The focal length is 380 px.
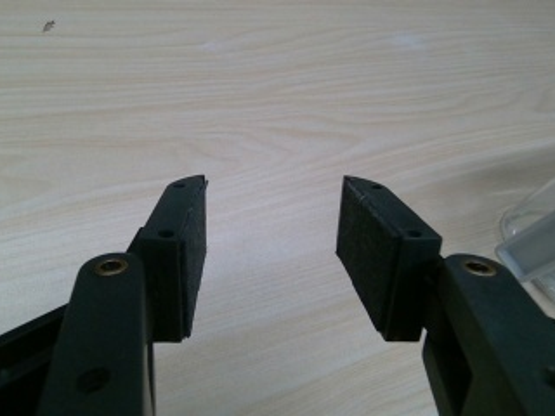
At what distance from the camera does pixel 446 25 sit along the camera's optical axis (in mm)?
419

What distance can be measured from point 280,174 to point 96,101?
125mm

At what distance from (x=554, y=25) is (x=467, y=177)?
36.6cm

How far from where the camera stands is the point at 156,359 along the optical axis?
0.517 feet

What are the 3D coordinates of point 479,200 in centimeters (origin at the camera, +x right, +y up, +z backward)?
(13.9, 0.5, -27.1)

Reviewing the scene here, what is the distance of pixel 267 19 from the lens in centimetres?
33.3

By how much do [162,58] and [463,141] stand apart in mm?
239

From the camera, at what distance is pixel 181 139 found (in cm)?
23.0

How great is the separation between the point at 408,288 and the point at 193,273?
49 mm

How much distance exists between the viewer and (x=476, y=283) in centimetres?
7.1

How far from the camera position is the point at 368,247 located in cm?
9.6

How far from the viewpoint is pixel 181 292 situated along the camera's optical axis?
0.082 metres

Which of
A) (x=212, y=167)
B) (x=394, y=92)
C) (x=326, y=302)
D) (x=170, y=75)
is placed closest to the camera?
(x=326, y=302)

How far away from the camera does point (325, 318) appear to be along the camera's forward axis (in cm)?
19.0

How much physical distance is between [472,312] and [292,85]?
0.825 ft

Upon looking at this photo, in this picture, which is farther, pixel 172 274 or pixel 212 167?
pixel 212 167

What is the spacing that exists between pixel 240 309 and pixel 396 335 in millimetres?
104

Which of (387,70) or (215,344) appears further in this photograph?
(387,70)

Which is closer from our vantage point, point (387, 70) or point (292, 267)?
point (292, 267)

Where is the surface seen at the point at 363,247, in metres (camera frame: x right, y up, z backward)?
(0.022, -0.010, -0.099)

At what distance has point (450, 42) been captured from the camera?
1.298 ft

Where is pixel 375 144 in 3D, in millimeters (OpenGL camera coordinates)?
(69, 45, -275)

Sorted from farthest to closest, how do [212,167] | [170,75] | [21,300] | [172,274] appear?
[170,75] → [212,167] → [21,300] → [172,274]
